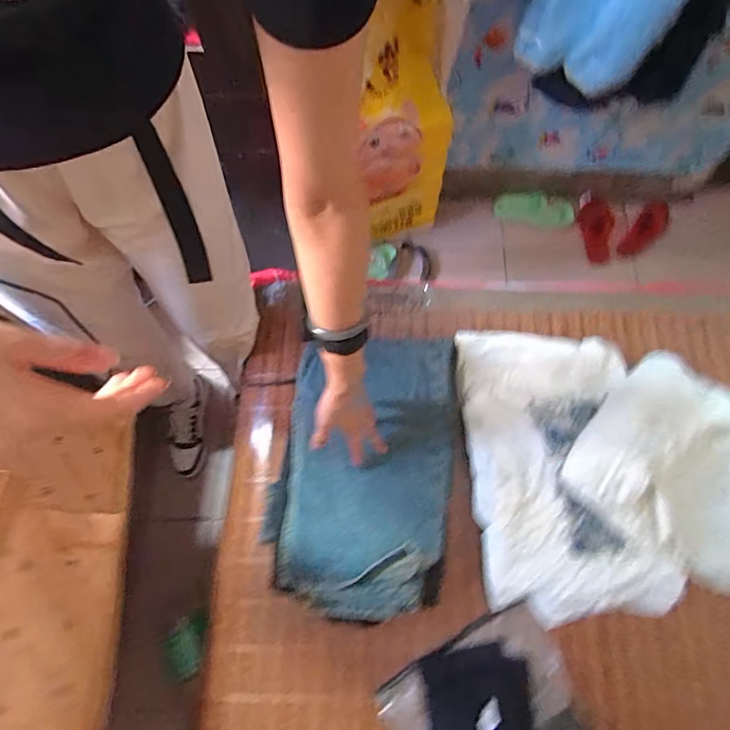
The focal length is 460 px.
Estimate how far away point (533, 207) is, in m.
1.382
